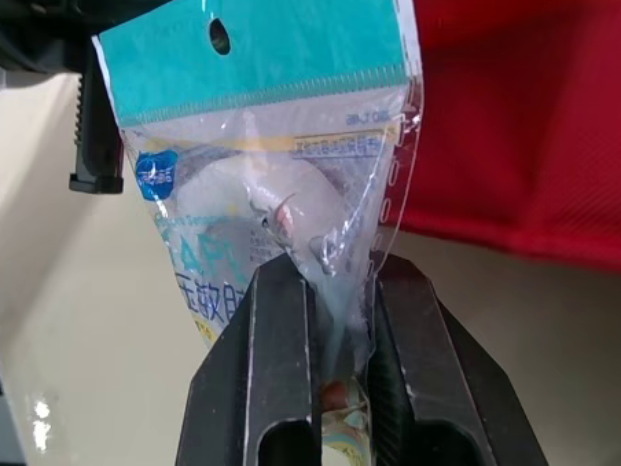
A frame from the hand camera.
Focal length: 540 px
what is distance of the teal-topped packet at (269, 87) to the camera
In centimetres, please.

8.4

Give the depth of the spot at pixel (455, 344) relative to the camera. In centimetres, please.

6.9

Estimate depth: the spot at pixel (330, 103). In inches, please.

3.0

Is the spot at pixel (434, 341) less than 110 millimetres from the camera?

yes

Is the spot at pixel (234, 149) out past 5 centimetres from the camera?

yes

